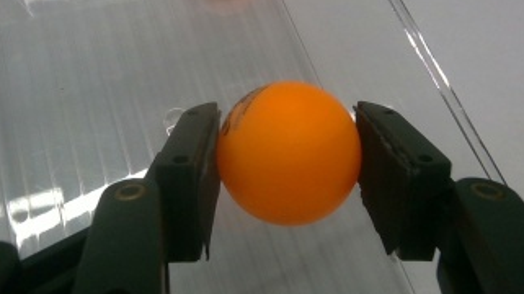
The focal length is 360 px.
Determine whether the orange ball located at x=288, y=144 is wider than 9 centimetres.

No

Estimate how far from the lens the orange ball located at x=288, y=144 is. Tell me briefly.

Looks like 8.2 centimetres.

